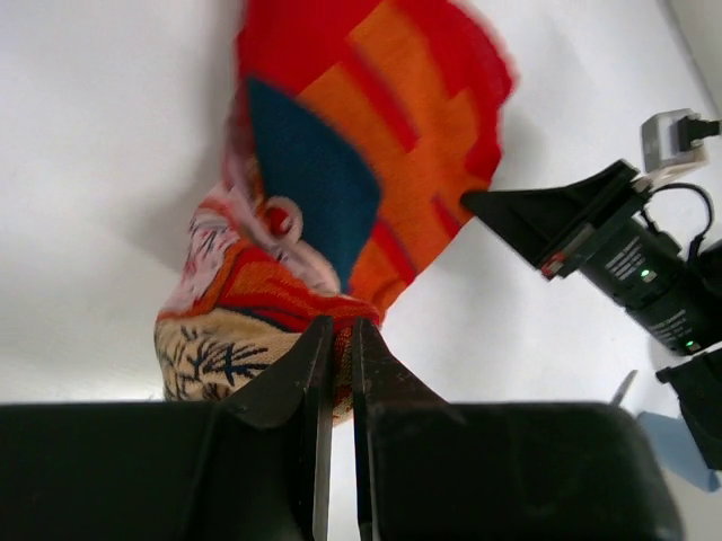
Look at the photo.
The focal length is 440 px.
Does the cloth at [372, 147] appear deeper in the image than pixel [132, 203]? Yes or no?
Yes
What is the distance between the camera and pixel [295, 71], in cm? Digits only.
27.8
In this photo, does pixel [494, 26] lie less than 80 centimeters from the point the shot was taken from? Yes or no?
Yes
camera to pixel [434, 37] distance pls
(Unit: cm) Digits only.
31.1
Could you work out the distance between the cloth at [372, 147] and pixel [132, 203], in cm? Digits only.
16.3
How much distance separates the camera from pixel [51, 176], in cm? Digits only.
24.4
